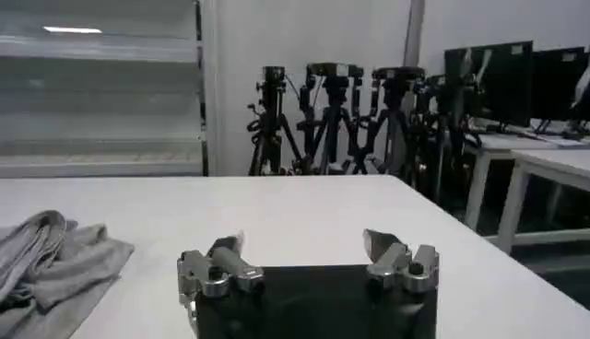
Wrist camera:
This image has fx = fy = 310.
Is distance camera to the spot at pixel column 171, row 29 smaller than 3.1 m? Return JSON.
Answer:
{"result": true}
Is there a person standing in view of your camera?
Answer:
No, nobody can be seen in the photo.
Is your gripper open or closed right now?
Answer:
My gripper is open, with its two fingers spread well apart.
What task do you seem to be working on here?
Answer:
I may be about to pick up or fold the grey cloth lying on the table, though the photo doesn't show for sure.
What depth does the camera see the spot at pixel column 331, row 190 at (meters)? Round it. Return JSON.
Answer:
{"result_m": 0.7}
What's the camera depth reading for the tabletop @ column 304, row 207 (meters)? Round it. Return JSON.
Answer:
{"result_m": 0.6}
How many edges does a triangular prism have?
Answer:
Nine edges
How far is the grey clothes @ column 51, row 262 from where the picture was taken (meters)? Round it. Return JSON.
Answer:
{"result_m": 0.4}
